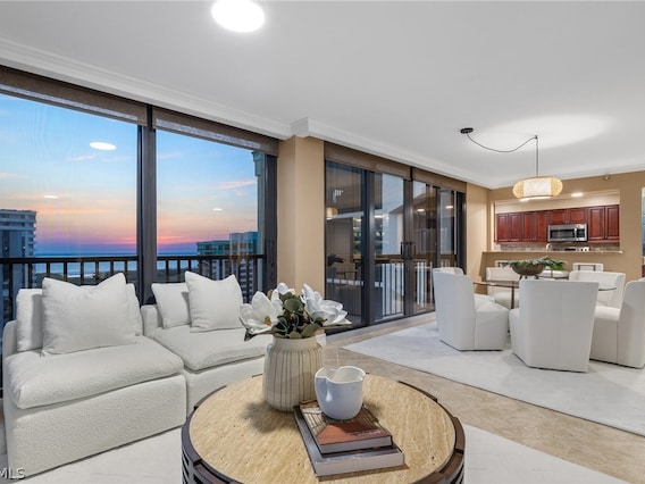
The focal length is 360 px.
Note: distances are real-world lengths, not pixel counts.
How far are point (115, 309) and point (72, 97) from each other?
1.68 meters

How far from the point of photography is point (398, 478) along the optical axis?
1036 millimetres

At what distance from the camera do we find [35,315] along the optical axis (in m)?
2.29

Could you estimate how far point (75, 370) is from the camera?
1.92m

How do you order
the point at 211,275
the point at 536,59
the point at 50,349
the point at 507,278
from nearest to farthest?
the point at 50,349 → the point at 536,59 → the point at 211,275 → the point at 507,278

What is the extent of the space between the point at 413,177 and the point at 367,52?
342cm

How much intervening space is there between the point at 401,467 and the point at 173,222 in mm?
3037

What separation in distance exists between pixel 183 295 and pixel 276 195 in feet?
5.52

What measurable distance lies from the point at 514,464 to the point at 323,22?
2.75 metres

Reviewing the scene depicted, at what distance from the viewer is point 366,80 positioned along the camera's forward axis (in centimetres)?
298

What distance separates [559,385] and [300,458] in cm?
288

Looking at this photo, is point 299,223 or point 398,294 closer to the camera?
point 299,223

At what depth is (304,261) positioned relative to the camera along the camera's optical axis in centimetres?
405

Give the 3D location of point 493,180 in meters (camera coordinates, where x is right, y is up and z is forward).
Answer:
(3.34, 1.21, 7.19)

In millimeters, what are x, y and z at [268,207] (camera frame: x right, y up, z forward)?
(-629, 402, 4153)

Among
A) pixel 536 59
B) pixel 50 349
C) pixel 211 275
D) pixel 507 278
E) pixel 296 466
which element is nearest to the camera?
pixel 296 466

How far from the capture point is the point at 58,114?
9.15ft

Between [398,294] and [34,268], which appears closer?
[34,268]

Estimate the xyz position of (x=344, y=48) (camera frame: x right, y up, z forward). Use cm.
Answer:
(15, 133, 249)

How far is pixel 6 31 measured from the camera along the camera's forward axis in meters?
2.18

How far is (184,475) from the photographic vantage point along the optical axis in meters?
1.16

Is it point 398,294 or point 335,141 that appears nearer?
point 335,141

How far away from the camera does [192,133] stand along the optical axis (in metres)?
3.42
